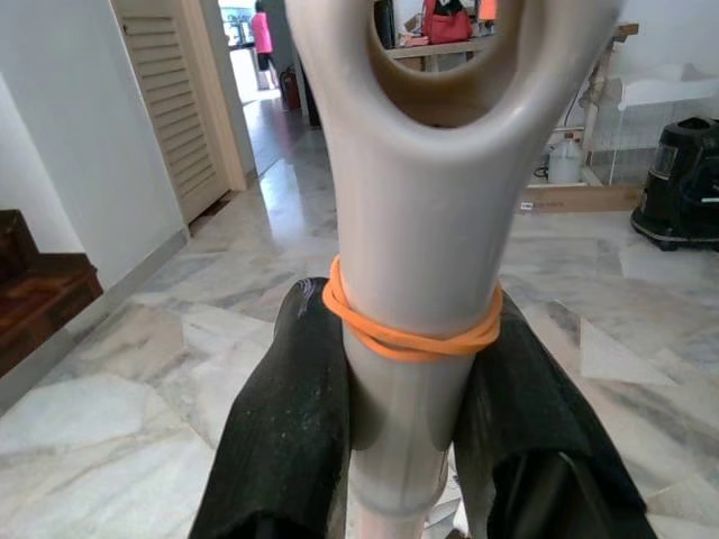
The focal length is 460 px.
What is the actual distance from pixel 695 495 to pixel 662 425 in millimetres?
155

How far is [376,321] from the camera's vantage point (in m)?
0.06

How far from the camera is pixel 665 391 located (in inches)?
41.49

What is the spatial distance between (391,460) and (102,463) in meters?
1.22

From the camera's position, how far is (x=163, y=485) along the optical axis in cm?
98.7

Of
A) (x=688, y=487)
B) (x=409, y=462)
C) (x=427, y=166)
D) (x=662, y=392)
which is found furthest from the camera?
(x=662, y=392)

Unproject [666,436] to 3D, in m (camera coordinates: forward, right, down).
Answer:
(0.954, 0.634, 0.352)

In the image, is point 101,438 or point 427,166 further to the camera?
point 101,438

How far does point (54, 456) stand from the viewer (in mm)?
1094

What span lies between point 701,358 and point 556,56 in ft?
4.49

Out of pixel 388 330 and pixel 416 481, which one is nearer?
pixel 388 330

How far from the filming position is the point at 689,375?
1.09 m

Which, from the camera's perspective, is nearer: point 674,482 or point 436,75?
point 436,75

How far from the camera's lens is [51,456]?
3.594 feet

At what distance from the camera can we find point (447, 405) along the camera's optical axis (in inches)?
2.83

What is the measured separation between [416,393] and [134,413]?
1.32 m

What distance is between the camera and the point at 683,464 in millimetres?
902

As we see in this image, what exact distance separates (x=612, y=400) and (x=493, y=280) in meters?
1.17

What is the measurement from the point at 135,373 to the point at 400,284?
146.6 cm

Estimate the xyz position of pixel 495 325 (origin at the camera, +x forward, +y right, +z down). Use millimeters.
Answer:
(65, 19, 8)

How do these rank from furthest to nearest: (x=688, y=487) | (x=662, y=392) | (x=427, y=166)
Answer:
(x=662, y=392) → (x=688, y=487) → (x=427, y=166)

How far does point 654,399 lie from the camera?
1035 millimetres

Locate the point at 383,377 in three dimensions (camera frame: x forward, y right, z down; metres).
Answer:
(0.066, 0.003, 0.016)
